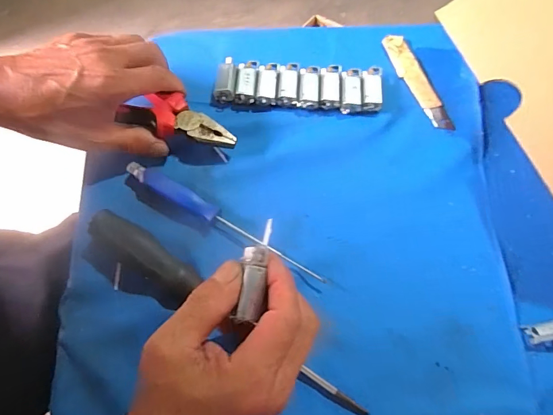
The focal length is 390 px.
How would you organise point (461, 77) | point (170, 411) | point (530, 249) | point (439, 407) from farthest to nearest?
point (461, 77) > point (530, 249) > point (439, 407) > point (170, 411)

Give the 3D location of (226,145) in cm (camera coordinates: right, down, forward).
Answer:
(-4.5, -5.5, 34.2)

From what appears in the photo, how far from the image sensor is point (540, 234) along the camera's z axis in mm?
355

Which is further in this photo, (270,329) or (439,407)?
(439,407)

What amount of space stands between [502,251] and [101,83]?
14.05 inches

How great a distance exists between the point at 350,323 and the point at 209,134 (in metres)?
0.196

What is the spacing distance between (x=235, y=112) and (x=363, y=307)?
212 mm

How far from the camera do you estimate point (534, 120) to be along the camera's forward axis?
32.4cm

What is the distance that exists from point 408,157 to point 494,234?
98 millimetres

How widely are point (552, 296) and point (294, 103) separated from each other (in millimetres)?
271

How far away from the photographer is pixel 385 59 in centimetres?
41.4

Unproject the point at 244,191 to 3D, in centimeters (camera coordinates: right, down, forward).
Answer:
(-2.9, -1.5, 34.7)

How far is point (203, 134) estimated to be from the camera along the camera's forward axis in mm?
338

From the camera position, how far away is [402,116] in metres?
0.390

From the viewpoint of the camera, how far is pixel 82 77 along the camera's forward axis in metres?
0.287

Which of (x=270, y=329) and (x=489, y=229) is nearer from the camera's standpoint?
(x=270, y=329)

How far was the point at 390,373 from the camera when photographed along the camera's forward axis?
0.302 metres

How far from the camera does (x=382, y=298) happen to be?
325 mm

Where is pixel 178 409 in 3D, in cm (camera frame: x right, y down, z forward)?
(-5.3, 10.9, 20.7)

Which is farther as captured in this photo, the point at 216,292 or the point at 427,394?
the point at 427,394

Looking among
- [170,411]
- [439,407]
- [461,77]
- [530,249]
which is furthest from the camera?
[461,77]

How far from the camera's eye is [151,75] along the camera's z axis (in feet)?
1.043

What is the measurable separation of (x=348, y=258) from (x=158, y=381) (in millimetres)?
183
